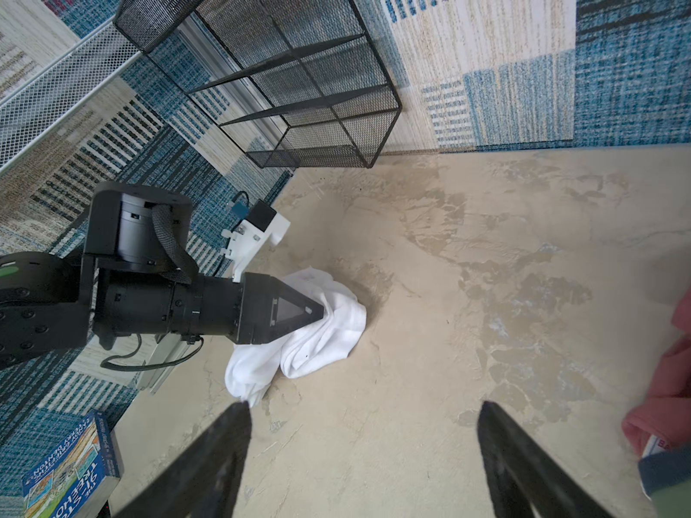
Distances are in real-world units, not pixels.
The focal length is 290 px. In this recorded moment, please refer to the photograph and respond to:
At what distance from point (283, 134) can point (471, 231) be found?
48.5cm

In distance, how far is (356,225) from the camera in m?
0.505

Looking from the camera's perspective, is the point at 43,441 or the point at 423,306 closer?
the point at 423,306

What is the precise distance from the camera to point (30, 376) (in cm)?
55.7

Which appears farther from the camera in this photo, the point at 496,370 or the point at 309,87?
the point at 309,87

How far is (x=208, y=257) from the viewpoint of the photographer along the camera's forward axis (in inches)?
28.56

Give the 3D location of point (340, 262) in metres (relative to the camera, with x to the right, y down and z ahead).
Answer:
(-0.006, 0.005, 0.478)

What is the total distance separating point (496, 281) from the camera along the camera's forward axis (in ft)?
1.051

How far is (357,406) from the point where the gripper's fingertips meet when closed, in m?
0.265

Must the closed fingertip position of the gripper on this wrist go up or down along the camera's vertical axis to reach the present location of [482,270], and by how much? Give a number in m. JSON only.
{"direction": "up", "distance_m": 0.037}

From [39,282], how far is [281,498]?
29.6cm

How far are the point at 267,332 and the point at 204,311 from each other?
62mm

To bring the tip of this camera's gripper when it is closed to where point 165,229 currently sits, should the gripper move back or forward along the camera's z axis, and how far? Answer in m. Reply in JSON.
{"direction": "forward", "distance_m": 0.156}

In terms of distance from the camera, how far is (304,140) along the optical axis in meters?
0.663

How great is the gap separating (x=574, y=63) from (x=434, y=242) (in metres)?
0.244

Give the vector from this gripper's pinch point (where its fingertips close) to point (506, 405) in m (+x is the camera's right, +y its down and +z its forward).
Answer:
(0.142, 0.075, 0.162)

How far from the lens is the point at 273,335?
0.311 m

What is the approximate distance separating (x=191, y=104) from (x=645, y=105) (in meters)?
0.757

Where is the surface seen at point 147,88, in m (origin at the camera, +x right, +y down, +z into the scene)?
(-0.381, -0.309, 0.586)

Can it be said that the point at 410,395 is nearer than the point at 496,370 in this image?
No

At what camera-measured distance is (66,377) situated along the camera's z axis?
0.590m

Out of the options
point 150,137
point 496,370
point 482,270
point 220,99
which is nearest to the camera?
point 496,370

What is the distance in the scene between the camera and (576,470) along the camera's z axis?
0.213 meters

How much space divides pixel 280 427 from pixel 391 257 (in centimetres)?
25.6

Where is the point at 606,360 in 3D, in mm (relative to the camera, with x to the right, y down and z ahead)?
(222, 80, 234)

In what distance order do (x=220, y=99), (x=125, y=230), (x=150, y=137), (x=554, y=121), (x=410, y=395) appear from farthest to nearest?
(x=220, y=99)
(x=150, y=137)
(x=554, y=121)
(x=410, y=395)
(x=125, y=230)

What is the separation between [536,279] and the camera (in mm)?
297
